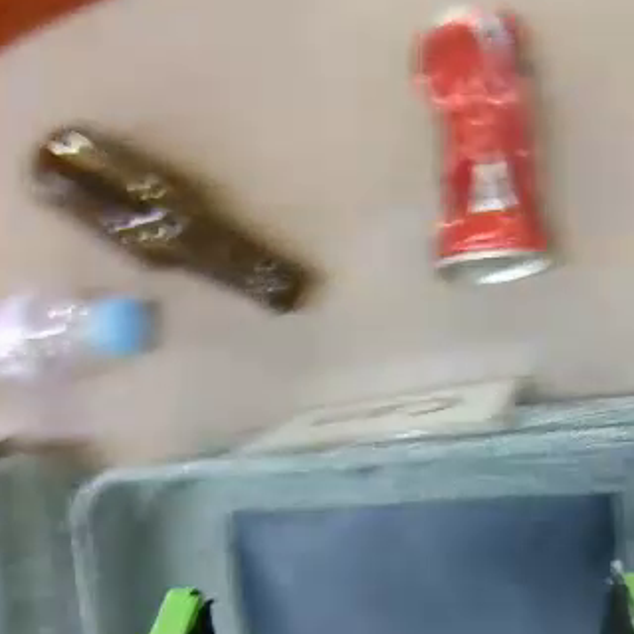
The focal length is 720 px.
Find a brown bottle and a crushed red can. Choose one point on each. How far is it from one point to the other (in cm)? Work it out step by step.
Brown bottle: at (92, 175), depth ≈ 36.6 cm
Crushed red can: at (470, 68), depth ≈ 30.2 cm
Difference in the image plane ≈ 20.6 cm
Depth difference = 36.6 - 30.2 = 6.4 cm
Straight-line distance = √(difference in the image plane² + depth difference²) = √(20.6² + 6.4²) = 21.6 cm
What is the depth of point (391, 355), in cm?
35.9
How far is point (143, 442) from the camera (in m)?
0.409
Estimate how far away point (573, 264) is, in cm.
32.8
